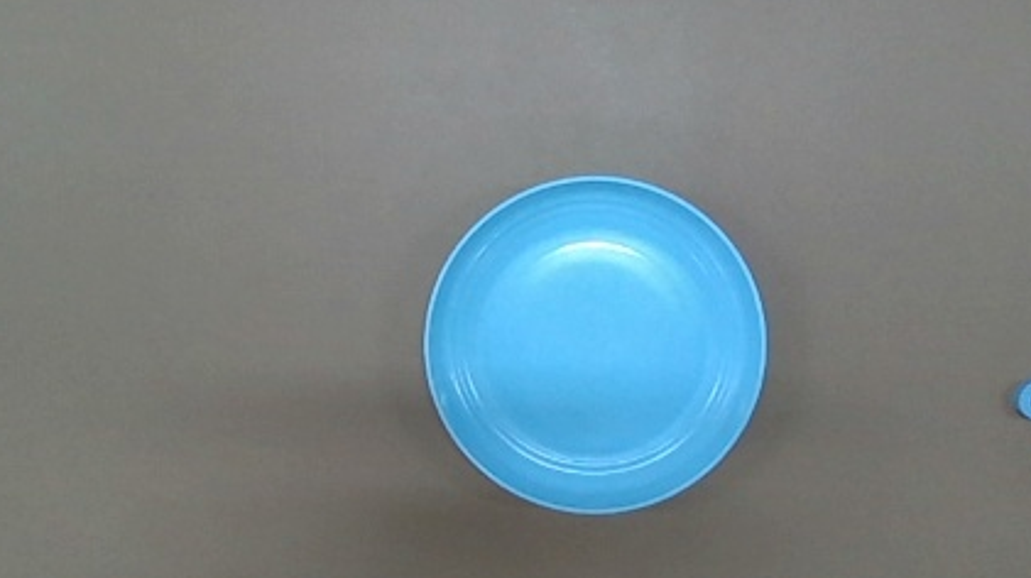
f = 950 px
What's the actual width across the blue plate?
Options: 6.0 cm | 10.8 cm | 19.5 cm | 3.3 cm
19.5 cm
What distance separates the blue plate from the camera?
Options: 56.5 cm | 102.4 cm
56.5 cm
